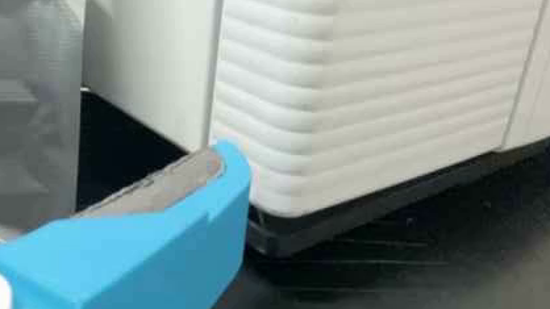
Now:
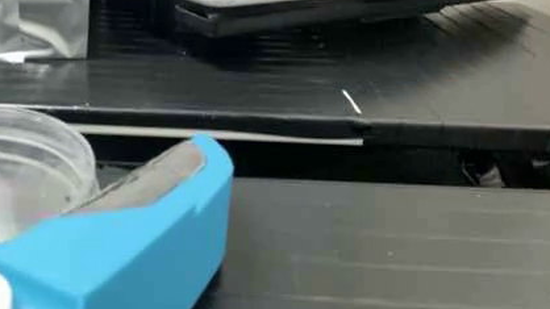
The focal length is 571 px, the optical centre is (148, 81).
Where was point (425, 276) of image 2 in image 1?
out of view
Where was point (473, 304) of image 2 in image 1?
out of view
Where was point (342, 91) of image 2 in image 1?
out of view
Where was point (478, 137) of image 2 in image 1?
out of view
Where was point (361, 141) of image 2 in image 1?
out of view
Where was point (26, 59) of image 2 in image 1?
out of view
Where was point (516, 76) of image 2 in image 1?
out of view
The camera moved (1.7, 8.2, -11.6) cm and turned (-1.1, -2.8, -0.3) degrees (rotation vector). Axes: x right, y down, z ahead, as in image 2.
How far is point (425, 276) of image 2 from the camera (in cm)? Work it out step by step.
In image 1: out of view, so can't triangulate
Estimated depth ≈ 16.0 cm
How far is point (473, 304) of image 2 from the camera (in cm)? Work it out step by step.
In image 1: out of view, so can't triangulate
Estimated depth ≈ 15.1 cm
